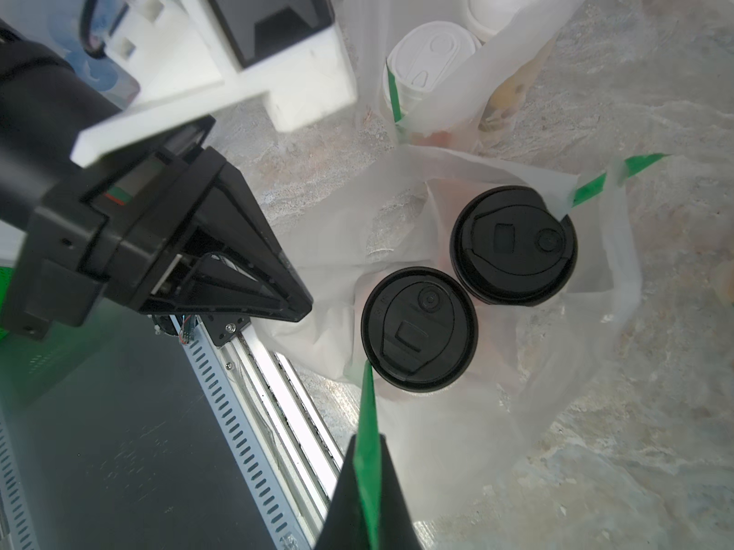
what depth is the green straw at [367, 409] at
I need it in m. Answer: I'd say 0.093 m.
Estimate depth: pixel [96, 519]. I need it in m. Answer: Estimated at 0.453 m.
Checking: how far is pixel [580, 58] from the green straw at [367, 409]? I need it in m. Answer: Roughly 0.535 m.
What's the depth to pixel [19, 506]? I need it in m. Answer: Depth: 0.486 m.
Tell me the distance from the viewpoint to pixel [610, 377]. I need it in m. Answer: 0.341 m, roughly.
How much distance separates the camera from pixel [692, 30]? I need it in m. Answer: Looks like 0.386 m.
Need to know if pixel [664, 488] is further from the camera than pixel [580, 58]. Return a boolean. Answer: false
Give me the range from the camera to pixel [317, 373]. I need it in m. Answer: Maybe 0.403 m.
